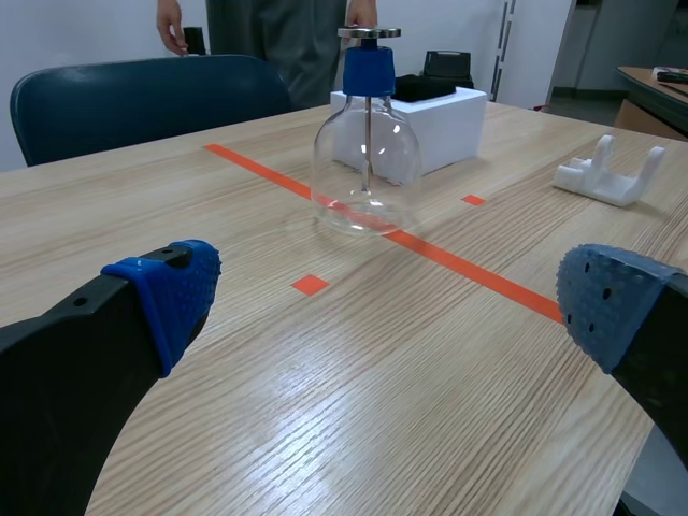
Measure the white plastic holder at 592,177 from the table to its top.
It stands 50 mm high.
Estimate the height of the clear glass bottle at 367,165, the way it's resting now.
Its top is 140 mm up.
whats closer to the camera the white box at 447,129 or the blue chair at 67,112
The white box, I think.
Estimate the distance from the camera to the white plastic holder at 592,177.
Depth: 431 mm.
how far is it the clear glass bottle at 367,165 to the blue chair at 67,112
About 476 mm.
